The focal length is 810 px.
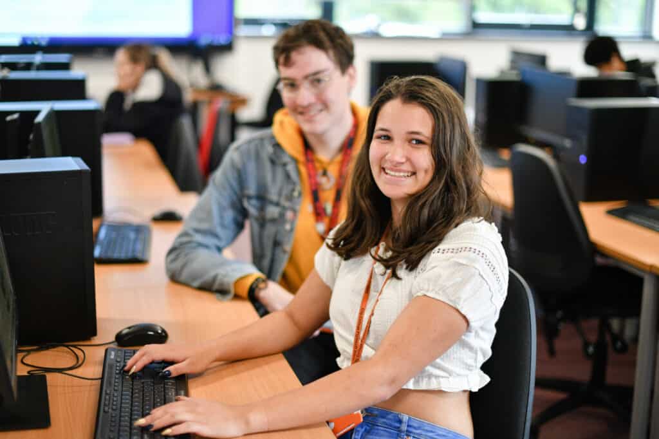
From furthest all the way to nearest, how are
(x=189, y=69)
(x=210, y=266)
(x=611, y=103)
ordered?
(x=189, y=69), (x=611, y=103), (x=210, y=266)

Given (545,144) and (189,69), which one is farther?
(189,69)

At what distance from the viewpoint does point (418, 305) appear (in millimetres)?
1359

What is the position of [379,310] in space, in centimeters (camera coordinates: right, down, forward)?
(9, 17, 148)

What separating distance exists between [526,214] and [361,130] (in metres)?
0.89

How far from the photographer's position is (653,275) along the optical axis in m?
2.38

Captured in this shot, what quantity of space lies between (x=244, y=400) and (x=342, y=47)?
111 cm

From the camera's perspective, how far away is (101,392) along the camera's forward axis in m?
1.36

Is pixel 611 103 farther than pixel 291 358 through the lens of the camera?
Yes

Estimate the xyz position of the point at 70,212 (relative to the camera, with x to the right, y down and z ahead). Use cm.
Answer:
(-49, -1, 154)

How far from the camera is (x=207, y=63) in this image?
6.14 meters

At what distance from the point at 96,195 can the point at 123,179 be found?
2.54ft

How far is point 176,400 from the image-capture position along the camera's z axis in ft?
4.45

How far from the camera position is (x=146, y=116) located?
15.1 feet

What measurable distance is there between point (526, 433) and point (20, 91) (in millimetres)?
1929

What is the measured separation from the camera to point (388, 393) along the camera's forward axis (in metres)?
1.33

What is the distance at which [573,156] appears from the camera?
3.16m

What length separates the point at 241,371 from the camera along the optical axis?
154cm

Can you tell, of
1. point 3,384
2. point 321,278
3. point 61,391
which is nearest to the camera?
point 3,384

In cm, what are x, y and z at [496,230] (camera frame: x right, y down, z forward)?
(31, 2, 147)

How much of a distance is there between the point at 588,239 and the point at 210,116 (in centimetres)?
221

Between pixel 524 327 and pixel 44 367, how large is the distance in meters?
0.90

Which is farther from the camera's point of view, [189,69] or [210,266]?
[189,69]
